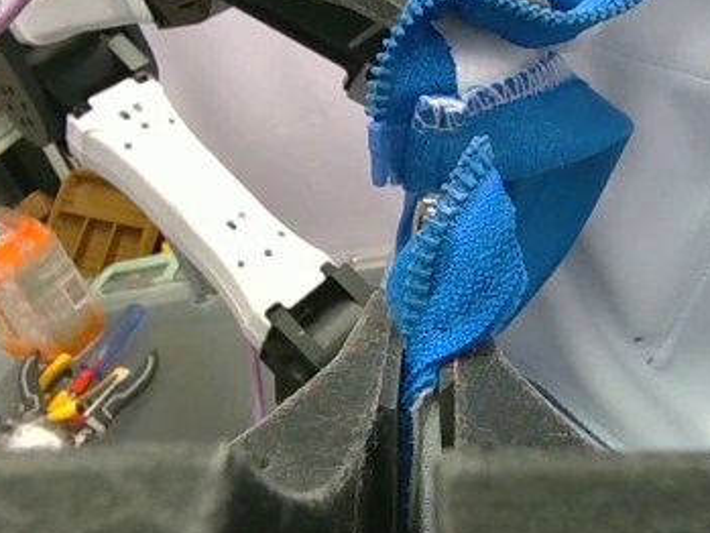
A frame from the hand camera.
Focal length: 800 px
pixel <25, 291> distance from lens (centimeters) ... 83
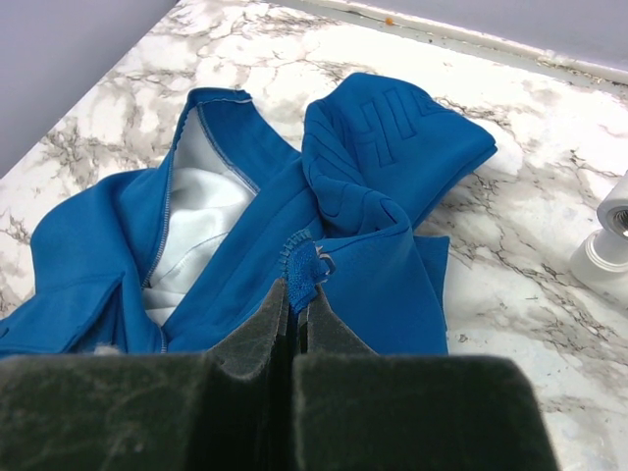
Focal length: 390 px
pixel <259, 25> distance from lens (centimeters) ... 56
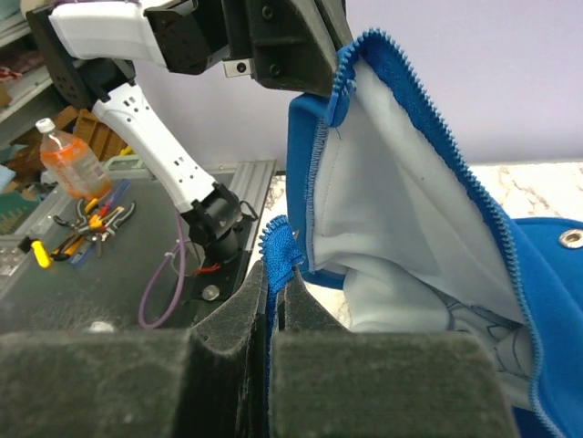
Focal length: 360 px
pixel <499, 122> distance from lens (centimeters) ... 71
